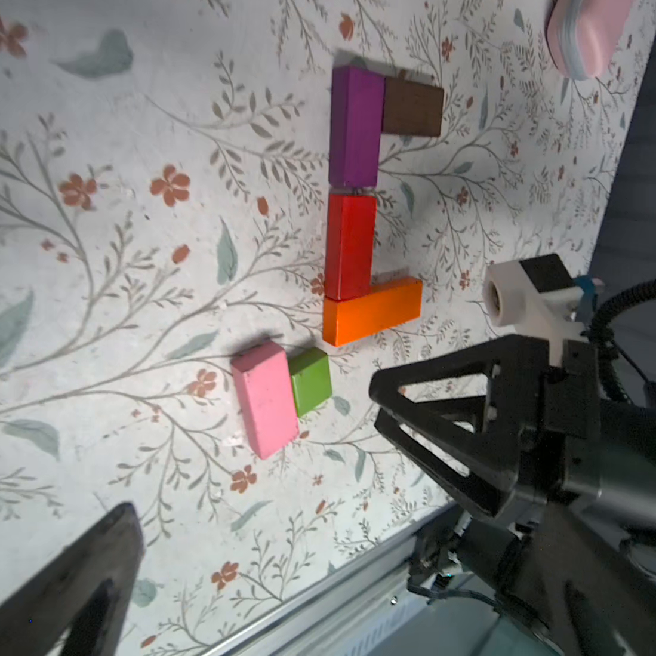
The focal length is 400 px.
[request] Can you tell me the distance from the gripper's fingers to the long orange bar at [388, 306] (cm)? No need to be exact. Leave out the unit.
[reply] 19
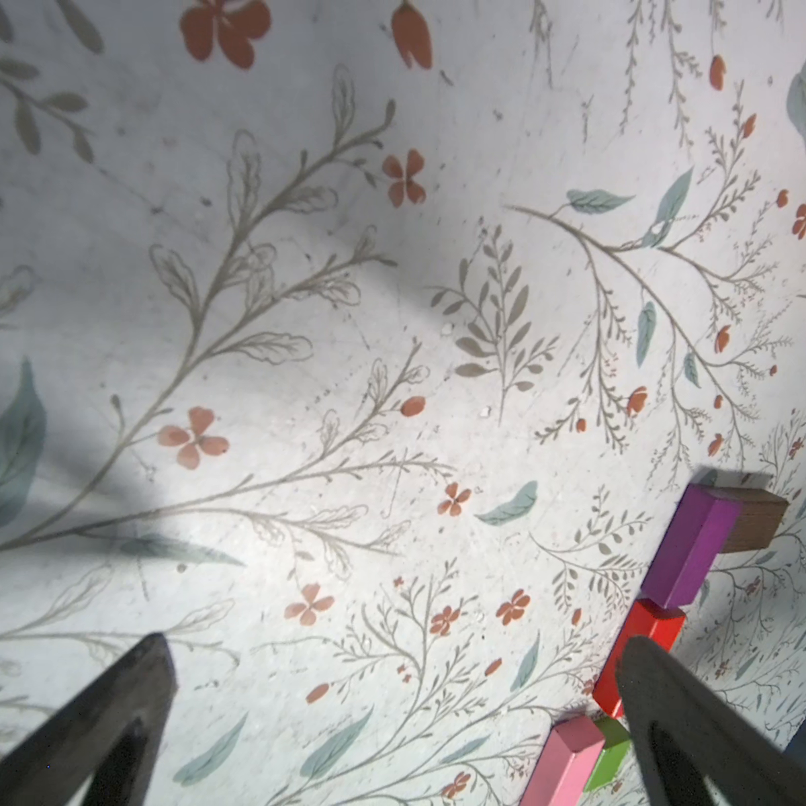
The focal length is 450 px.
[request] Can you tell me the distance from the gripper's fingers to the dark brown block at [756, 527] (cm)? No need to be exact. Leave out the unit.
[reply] 24
